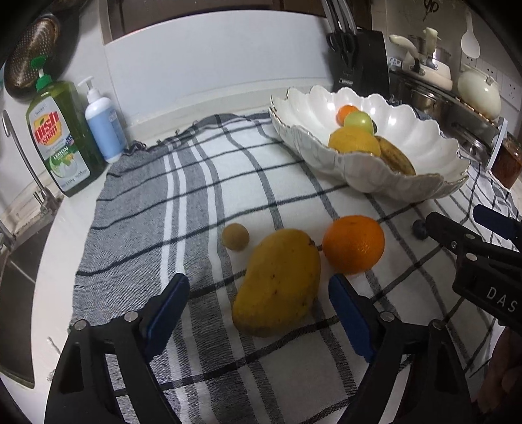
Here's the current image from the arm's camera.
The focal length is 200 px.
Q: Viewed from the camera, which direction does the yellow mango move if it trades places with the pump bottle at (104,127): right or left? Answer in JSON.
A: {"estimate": "left"}
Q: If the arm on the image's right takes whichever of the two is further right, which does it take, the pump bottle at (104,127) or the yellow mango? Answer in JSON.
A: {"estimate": "the yellow mango"}
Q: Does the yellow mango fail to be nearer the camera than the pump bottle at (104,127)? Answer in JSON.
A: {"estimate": "no"}
